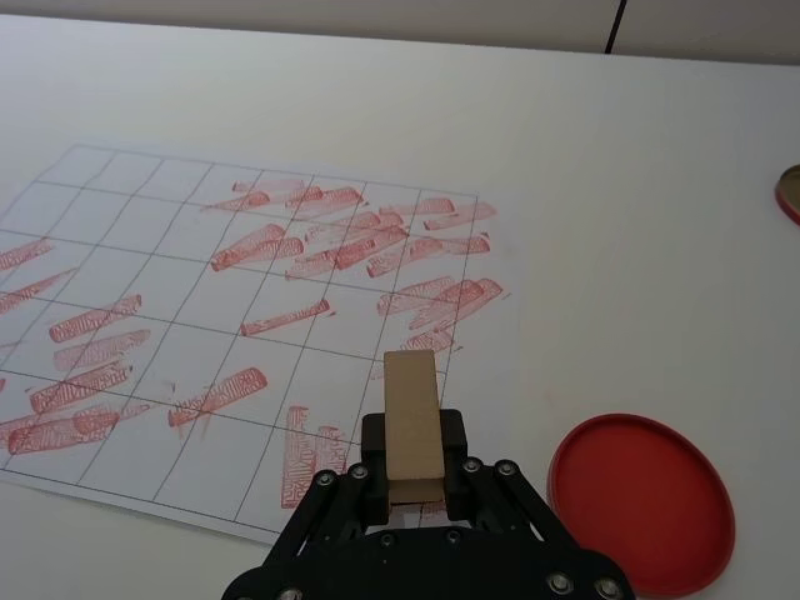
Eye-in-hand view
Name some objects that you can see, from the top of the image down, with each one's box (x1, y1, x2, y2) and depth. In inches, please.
1. white grid paper sheet: [0, 145, 519, 542], 9.1 in
2. red round lid: [548, 414, 735, 598], 7.4 in

